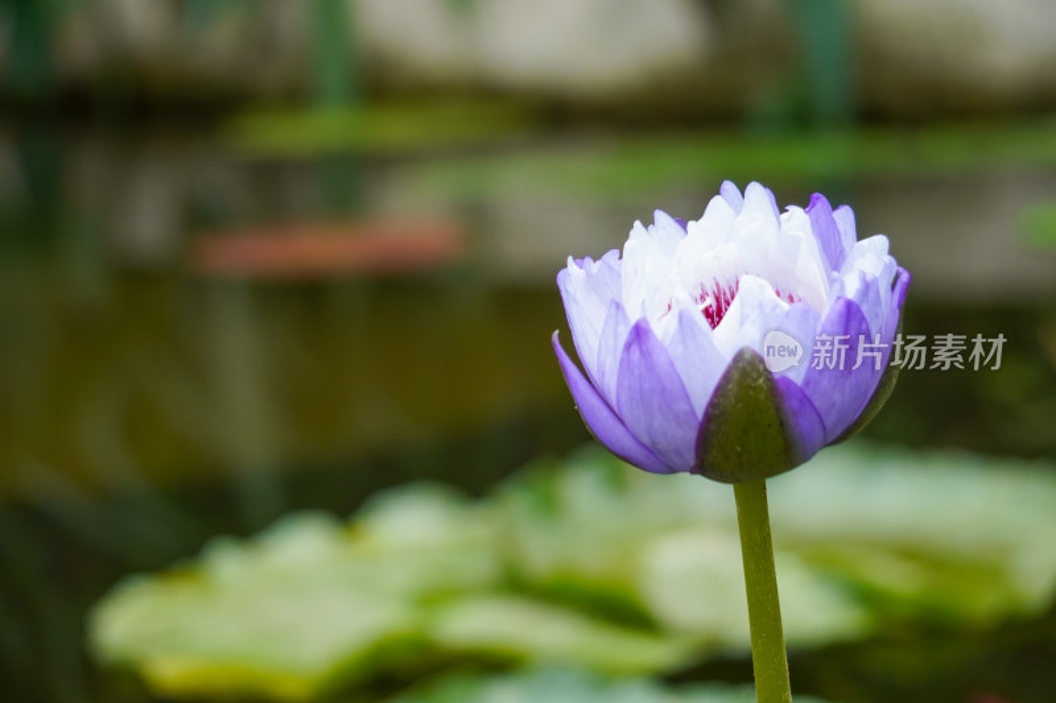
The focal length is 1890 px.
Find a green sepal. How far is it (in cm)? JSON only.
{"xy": [745, 426], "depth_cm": 47.1}
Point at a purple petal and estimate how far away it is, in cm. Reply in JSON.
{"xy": [887, 371], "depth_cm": 48.6}
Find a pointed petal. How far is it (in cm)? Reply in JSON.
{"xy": [655, 398], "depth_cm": 47.4}
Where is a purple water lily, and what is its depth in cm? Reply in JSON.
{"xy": [730, 333], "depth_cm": 47.9}
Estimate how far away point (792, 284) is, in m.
0.498
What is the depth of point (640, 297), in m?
0.497
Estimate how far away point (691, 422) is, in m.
0.478
